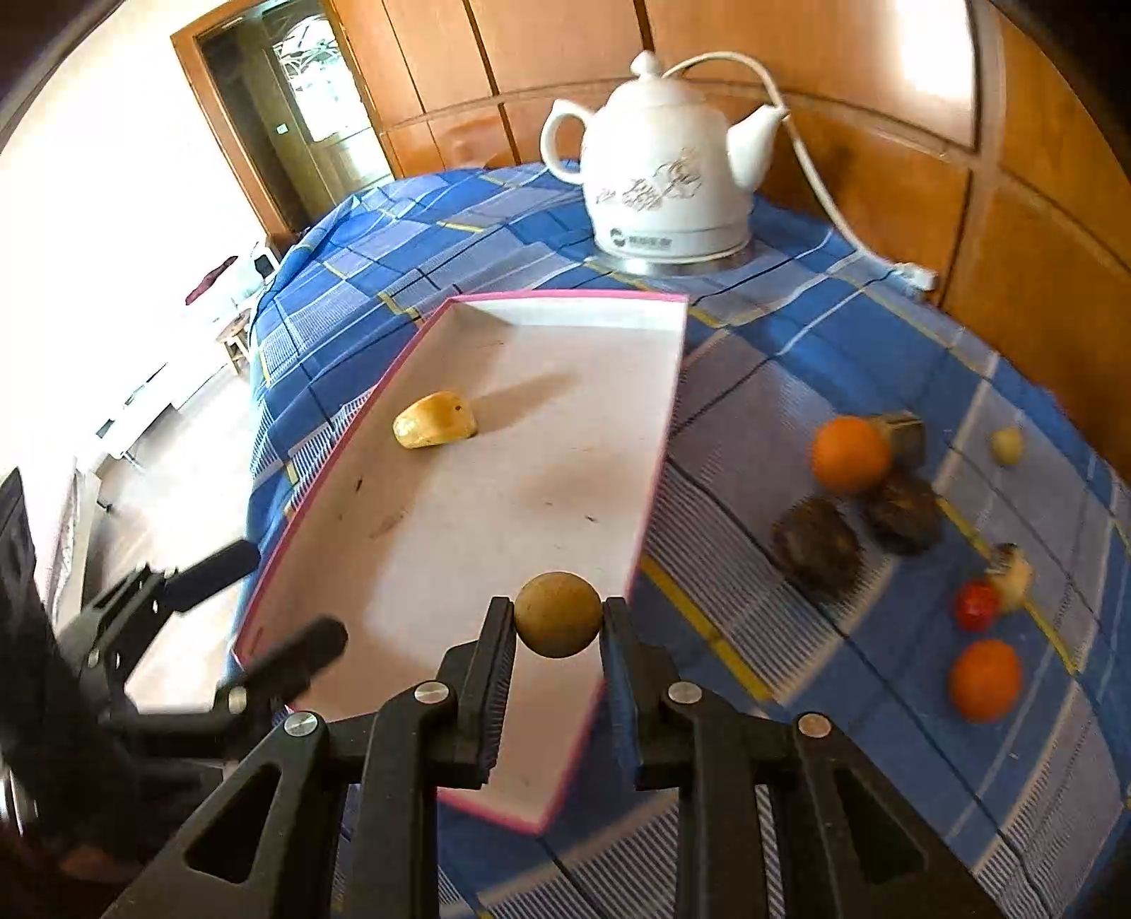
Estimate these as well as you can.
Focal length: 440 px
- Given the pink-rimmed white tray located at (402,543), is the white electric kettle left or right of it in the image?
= right
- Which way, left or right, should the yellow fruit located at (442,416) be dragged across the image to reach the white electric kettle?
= right
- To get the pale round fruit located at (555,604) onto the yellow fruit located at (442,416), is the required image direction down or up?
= up
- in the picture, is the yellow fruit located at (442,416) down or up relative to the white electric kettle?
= down
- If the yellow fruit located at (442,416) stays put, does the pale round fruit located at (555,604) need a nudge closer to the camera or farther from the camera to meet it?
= farther
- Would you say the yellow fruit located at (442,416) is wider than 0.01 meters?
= yes
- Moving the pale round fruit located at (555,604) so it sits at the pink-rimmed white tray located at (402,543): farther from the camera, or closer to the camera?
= farther
